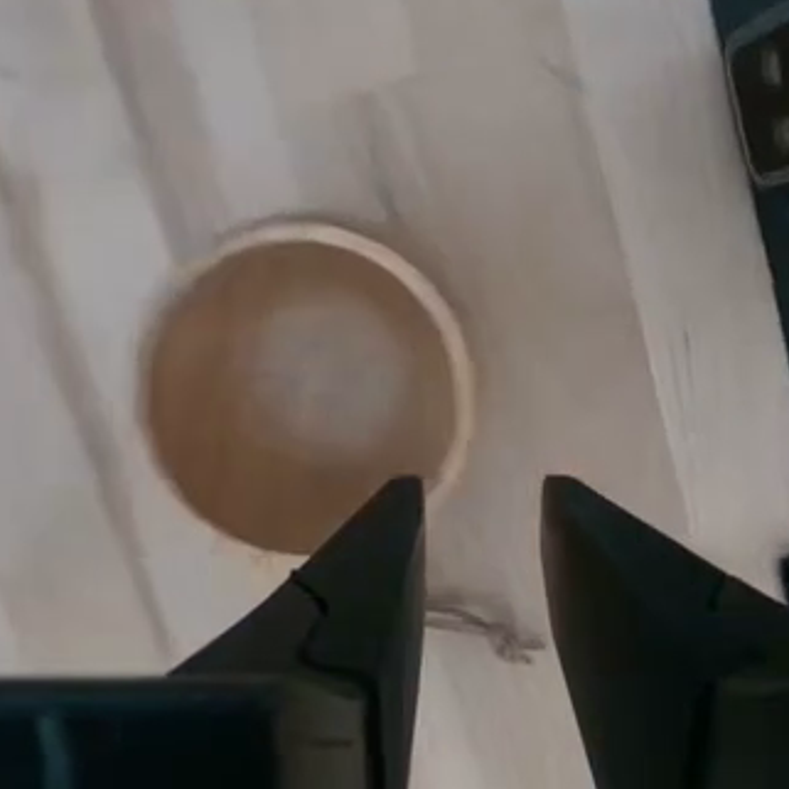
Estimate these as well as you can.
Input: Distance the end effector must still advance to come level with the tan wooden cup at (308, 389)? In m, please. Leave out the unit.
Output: 0.148
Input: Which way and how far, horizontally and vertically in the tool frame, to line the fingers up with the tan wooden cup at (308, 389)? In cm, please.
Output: left by 4.5, down by 3.7
